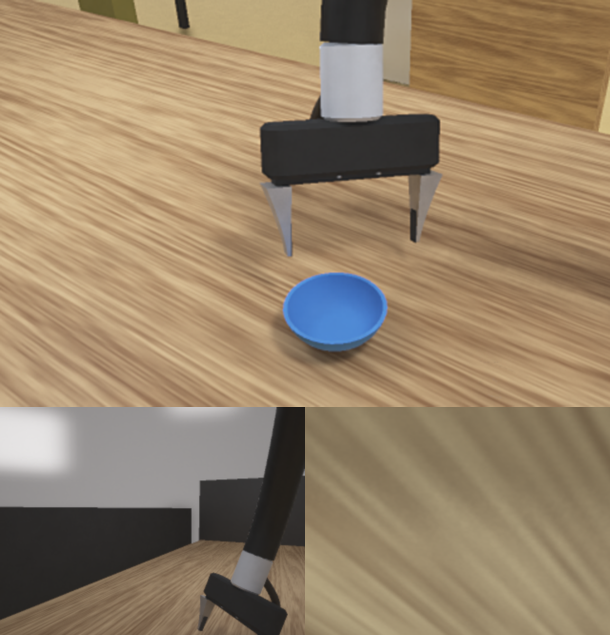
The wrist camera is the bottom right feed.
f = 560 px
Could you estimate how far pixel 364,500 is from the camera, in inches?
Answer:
3.4 inches or so.
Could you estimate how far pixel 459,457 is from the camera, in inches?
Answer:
3.1 inches or so.
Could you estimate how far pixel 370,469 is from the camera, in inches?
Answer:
3.2 inches or so.
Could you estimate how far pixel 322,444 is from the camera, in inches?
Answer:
3.0 inches or so.
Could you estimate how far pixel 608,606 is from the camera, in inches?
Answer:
4.2 inches or so.
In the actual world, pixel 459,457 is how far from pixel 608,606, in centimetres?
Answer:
Somewhere around 4.7 centimetres.
